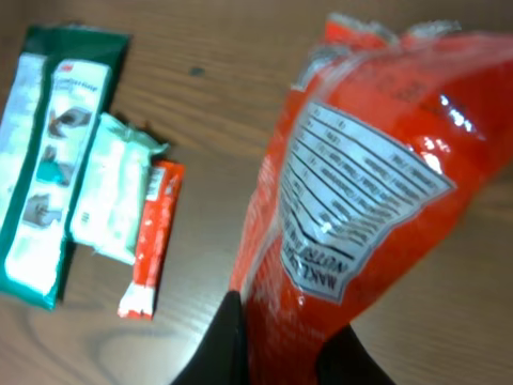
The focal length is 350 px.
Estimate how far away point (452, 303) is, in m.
0.28
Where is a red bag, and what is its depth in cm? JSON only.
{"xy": [419, 153], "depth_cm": 6.7}
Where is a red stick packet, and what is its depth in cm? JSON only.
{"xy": [137, 304], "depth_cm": 33.5}
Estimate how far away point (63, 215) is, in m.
0.35
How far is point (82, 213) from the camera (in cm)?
34.5
